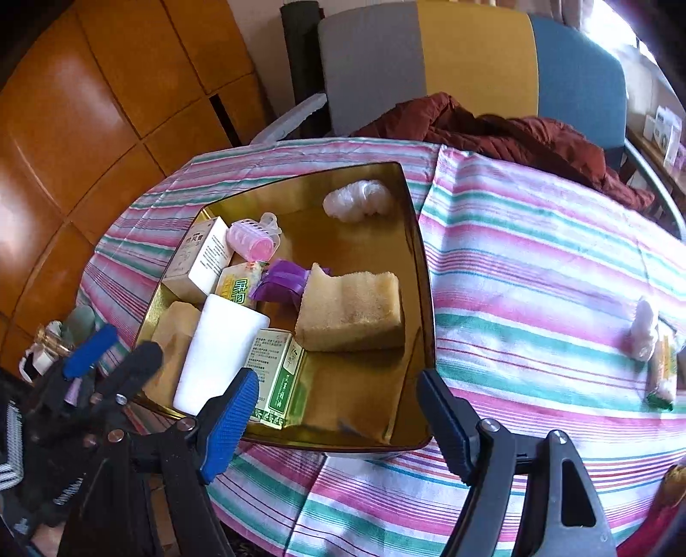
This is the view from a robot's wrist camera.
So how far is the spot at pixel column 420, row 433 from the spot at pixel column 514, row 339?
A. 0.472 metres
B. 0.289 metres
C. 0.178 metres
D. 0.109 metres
D. 0.109 metres
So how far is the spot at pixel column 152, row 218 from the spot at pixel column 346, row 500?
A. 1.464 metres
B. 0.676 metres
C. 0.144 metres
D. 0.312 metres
B. 0.676 metres
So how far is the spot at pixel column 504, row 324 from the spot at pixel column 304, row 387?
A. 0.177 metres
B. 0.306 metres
A. 0.177 metres
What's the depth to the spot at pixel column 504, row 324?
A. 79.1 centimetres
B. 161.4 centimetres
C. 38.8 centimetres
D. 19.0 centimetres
D. 19.0 centimetres
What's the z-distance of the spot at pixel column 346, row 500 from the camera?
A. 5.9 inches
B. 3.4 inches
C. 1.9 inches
A. 5.9 inches
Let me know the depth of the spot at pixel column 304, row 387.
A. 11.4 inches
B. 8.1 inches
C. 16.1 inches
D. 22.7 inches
B. 8.1 inches
